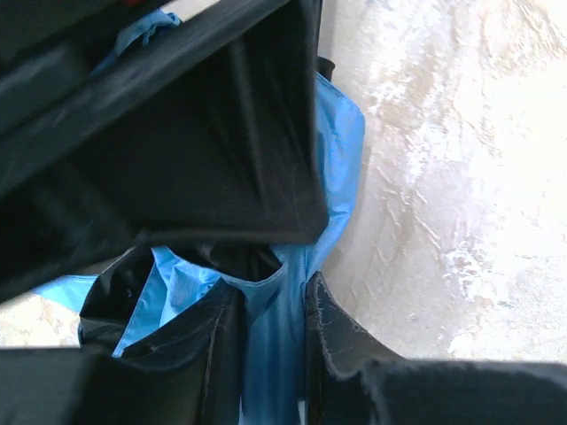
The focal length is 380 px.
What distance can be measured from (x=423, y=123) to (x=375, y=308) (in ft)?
0.28

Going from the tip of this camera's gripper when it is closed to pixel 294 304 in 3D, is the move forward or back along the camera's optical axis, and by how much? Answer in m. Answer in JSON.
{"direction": "back", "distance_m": 0.020}

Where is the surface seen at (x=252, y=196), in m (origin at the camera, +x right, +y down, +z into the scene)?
(-0.008, -0.004, 0.104)

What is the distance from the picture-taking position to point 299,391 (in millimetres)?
122

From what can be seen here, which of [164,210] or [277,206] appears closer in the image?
[164,210]

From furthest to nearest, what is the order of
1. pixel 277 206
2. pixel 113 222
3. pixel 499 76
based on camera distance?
pixel 499 76
pixel 277 206
pixel 113 222

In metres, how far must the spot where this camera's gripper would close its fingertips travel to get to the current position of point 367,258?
0.05

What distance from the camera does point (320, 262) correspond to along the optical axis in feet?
0.47

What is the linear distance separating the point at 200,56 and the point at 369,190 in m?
0.12

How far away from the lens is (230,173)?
9.6cm

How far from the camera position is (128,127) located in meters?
0.07

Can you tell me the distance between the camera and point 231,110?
0.09 meters

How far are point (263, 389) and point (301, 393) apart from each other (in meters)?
0.01

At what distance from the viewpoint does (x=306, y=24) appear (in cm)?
8.4

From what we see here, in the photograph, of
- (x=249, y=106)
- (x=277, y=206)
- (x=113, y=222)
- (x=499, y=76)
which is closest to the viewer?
(x=113, y=222)

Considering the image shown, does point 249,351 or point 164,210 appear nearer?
point 164,210

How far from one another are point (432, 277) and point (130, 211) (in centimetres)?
13.3

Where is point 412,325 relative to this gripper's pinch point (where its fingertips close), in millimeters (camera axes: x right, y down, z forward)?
(60, 25, 18)

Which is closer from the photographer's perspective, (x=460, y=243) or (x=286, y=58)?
(x=286, y=58)

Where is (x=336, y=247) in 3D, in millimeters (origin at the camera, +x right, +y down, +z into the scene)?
(24, 16, 173)

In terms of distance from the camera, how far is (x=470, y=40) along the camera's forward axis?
15.6cm

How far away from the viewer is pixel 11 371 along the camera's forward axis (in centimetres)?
3.3

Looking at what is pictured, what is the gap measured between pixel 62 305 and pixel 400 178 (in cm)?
18.9

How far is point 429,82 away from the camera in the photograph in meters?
0.16

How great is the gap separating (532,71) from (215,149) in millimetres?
139

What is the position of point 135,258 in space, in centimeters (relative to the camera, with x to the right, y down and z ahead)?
(-6.7, 2.1, 17.5)

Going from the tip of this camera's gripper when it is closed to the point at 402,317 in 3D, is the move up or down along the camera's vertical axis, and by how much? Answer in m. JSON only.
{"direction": "down", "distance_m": 0.021}
